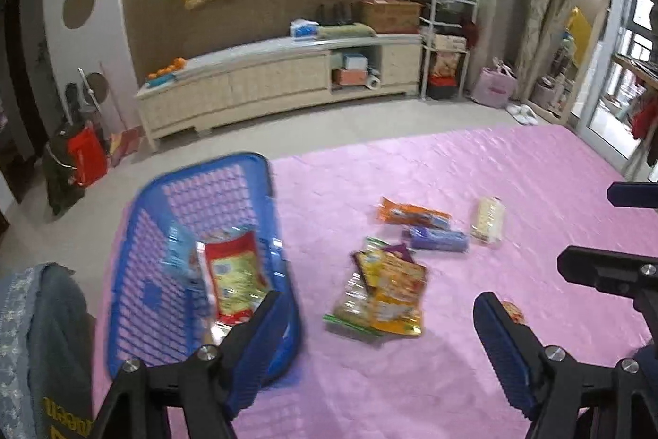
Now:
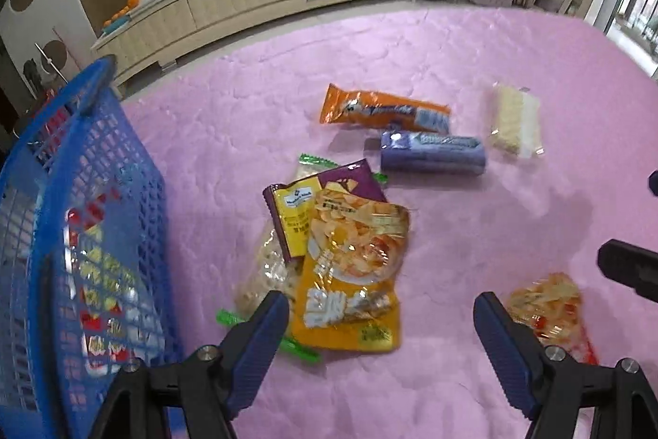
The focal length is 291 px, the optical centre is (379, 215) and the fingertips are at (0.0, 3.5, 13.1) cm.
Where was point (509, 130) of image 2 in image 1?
[483, 226]
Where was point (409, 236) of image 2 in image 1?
[427, 281]
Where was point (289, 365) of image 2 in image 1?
[363, 343]
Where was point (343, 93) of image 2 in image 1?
[392, 204]
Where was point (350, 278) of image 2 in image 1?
[400, 298]
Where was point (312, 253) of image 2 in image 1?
[380, 285]
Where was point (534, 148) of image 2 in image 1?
[498, 236]
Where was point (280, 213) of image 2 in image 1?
[362, 265]
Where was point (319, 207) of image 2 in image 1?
[385, 264]
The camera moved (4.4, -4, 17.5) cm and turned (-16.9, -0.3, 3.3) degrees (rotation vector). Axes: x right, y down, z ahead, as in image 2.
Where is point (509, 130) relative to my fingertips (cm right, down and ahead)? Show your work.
Same point in image 1: (483, 226)
Lens distortion: too large to triangulate
Depth by eye ~ 22.4 cm
Right of the camera ~ 11.1 cm
Down from the camera ~ -7.3 cm
From the fingertips = (right, down, depth) - fingertips = (11.1, -7.3, 22.4) - (0.0, 3.5, 13.1) = (11.1, -10.8, 9.3) cm
Would closing now pinch that exact spot? no
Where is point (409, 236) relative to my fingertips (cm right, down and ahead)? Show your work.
Same point in image 1: (427, 281)
Lens distortion: too large to triangulate
Depth by eye ~ 19.3 cm
Right of the camera = (x - centre x) * depth / focal length = (409 - 379) * 19.3 / 291 = 2.0 cm
Down from the camera = (y - centre y) * depth / focal length = (236 - 215) * 19.3 / 291 = 1.4 cm
From the fingertips = (right, down, depth) - fingertips = (2.0, 1.4, 19.3) - (0.0, 3.5, 13.1) = (2.0, -2.1, 6.2) cm
Would closing now pinch that exact spot? no
